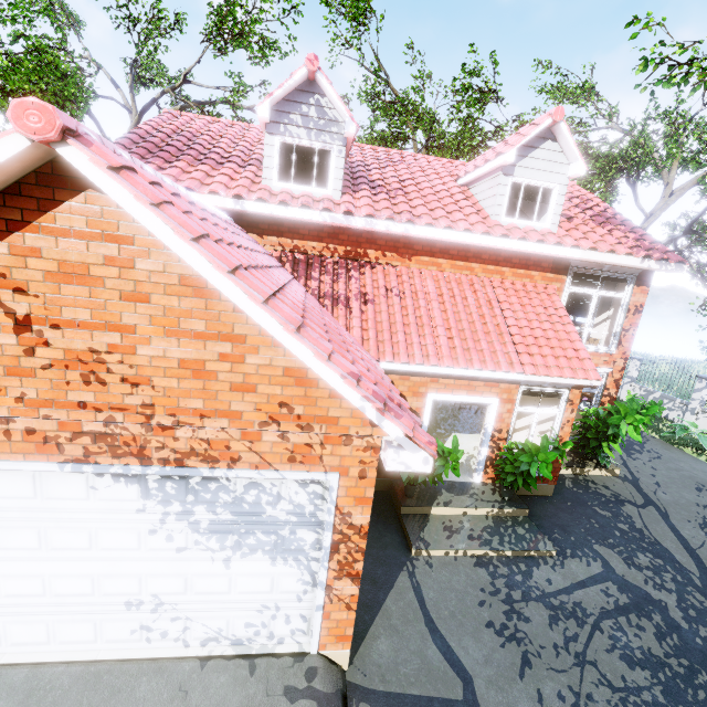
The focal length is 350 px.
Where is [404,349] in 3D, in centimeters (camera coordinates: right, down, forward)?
(112, -8, 770)

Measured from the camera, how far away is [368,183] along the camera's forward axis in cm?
982

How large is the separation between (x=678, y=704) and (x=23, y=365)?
8.83 m

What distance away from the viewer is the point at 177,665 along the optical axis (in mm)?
4176

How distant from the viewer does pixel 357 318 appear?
8.02 meters

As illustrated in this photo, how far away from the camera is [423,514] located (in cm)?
771

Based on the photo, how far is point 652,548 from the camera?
774cm

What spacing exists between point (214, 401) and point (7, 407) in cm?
188

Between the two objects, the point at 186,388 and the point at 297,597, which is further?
the point at 297,597

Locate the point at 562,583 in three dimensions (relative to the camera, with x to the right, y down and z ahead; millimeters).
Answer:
(3840, 4225, 6484)

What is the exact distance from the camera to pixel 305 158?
8789mm

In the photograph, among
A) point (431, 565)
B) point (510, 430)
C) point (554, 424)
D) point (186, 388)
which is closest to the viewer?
point (186, 388)

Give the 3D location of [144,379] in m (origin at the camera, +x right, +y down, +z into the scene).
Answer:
(-2.03, 0.25, 3.43)

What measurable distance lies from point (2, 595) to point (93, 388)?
2.77m

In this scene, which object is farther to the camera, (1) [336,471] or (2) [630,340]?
(2) [630,340]

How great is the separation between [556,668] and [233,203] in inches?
397

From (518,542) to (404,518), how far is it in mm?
2315

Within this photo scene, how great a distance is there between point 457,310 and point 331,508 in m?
6.28

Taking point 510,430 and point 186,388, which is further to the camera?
point 510,430

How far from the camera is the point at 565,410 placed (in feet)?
28.4

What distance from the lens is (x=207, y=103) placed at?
19.8 m

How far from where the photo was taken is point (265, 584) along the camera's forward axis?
4.30 m

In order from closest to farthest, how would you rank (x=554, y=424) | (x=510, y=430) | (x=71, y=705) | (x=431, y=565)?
(x=71, y=705), (x=431, y=565), (x=510, y=430), (x=554, y=424)
